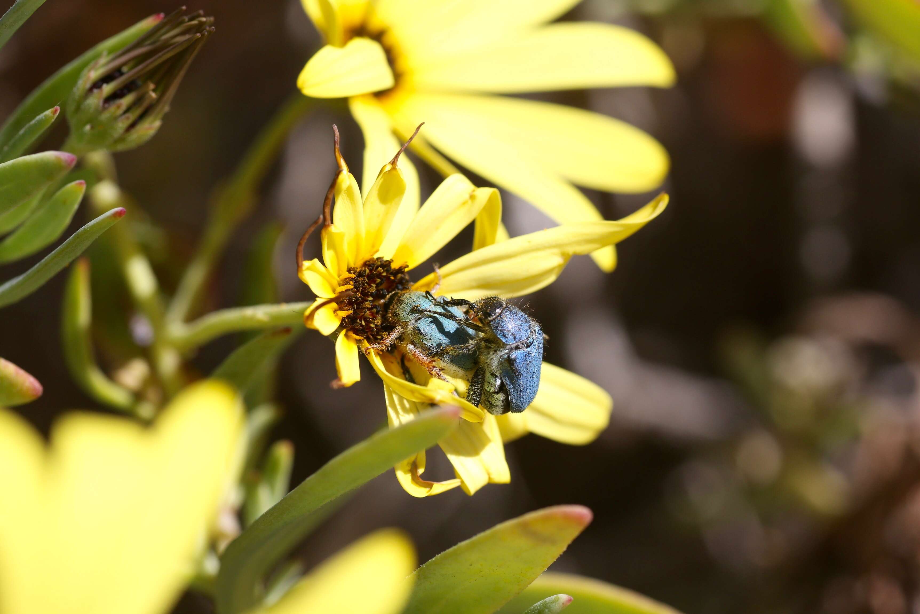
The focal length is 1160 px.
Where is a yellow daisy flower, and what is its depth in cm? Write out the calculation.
Position in the image: (488, 270)
Endpoints: (336, 132), (562, 441)
Size in pixels = sqrt((562 - 336)**2 + (441 - 132)**2) = 383 px
Physical size ~ 3.3 cm
Distance from the camera = focal length * physical size / size in pixels = 1160 * 3.3 / 383 = 10.0 cm
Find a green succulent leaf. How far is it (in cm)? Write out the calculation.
Position in the image: (84, 346)
Endpoints: (74, 265), (108, 405)
Size in pixels = sqrt((108 - 74)**2 + (405 - 265)**2) = 144 px
Physical size ~ 1.4 cm
Distance from the camera = focal length * physical size / size in pixels = 1160 * 1.4 / 144 = 11.3 cm
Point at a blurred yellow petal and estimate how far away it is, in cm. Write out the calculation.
Position in the image: (541, 145)
Endpoints: (401, 112), (666, 173)
Size in pixels = sqrt((666 - 401)**2 + (173 - 112)**2) = 272 px
Physical size ~ 2.8 cm
Distance from the camera = focal length * physical size / size in pixels = 1160 * 2.8 / 272 = 11.9 cm
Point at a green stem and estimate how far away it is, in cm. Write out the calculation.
Position in the image: (234, 204)
Endpoints: (168, 320), (297, 94)
Size in pixels = sqrt((297 - 168)**2 + (320 - 94)**2) = 260 px
Physical size ~ 2.7 cm
Distance from the camera = focal length * physical size / size in pixels = 1160 * 2.7 / 260 = 12.0 cm
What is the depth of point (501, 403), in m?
0.10
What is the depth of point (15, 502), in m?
0.07
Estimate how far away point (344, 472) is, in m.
0.08
